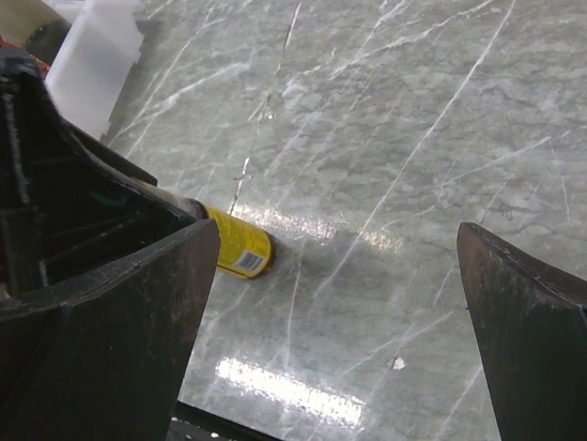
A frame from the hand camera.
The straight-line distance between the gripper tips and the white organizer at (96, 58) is 401 mm.
